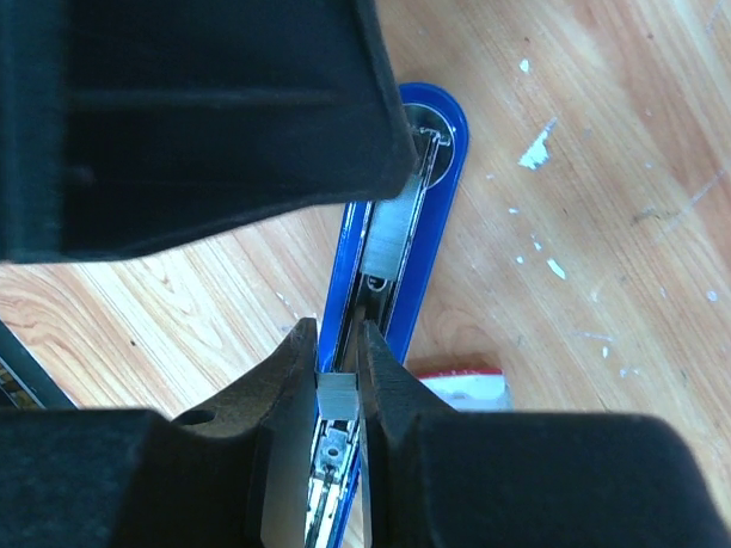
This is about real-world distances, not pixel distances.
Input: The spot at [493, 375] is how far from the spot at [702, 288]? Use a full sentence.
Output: The Euclidean distance from the spot at [702, 288] to the spot at [493, 375] measures 79 millimeters.
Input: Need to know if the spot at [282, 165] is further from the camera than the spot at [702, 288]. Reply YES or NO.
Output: NO
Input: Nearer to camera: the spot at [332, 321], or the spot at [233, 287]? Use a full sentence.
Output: Of the spot at [332, 321] and the spot at [233, 287], nearest the camera position is the spot at [332, 321].
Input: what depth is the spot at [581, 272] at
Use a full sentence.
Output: Measured from the camera, the spot at [581, 272] is 168 millimeters away.
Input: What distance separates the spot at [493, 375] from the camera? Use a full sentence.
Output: The distance between the lens and the spot at [493, 375] is 173 millimeters.
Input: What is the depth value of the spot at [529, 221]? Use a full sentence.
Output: In camera coordinates, the spot at [529, 221] has a depth of 165 millimeters.
